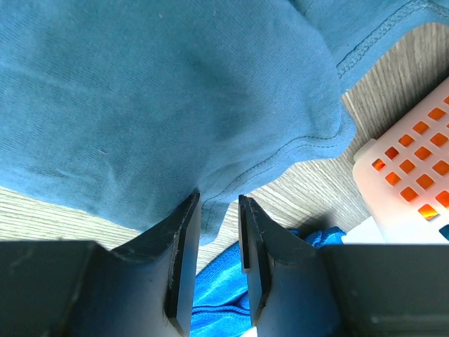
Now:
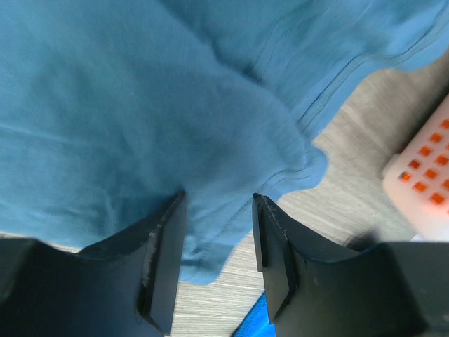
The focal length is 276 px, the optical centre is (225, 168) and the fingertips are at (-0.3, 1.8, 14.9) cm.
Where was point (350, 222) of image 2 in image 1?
[310, 202]
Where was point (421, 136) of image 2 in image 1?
[404, 123]
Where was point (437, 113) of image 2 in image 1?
[427, 100]
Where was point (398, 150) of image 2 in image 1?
[376, 135]
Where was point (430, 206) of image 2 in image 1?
[398, 202]
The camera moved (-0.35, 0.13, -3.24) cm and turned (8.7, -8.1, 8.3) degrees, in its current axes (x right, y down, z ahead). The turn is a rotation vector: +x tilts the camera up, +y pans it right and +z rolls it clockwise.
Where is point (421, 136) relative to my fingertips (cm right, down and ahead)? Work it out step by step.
Same point in image 1: (404, 123)
Lens distortion: small
With the camera's turn undone = (404, 123) rotated by (-8.7, 8.1, -8.3) degrees = (454, 132)
Parallax in x = 454 - 421 = 33 px
Pixels from centre = 454 - 225 = 229 px
Depth = (focal length * move right - pixels from centre * move ahead) / parallax = (276 * (-0.35) - 229 * (-3.24)) / 33 = (-96.6 - (-741.96)) / 33 = 645.36 / 33 = 19.6 cm
Right of the camera: about 14.1 cm
Down from the camera: about -2.3 cm
Offset = (right, down, depth) - fingertips = (14.1, -2.3, 19.6) - (-0.3, 1.8, 14.9) = (14.4, -4.1, 4.7) cm
Between the fingers? no
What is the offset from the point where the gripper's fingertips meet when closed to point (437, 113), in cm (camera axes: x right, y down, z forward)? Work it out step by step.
Same point in image 1: (427, 100)
Lens distortion: small
With the camera's turn undone = (427, 100) rotated by (-8.7, 8.1, -8.3) degrees = (475, 104)
Parallax in x = 475 - 437 = 38 px
Pixels from centre = 475 - 225 = 250 px
Depth = (focal length * move right - pixels from centre * move ahead) / parallax = (276 * (-0.35) - 250 * (-3.24)) / 38 = (-96.6 - (-810)) / 38 = 713.4 / 38 = 18.8 cm
Right of the camera: about 14.7 cm
Down from the camera: about -3.8 cm
Offset = (right, down, depth) - fingertips = (14.7, -3.8, 18.8) - (-0.3, 1.8, 14.9) = (15.0, -5.6, 3.9) cm
Between the fingers? no
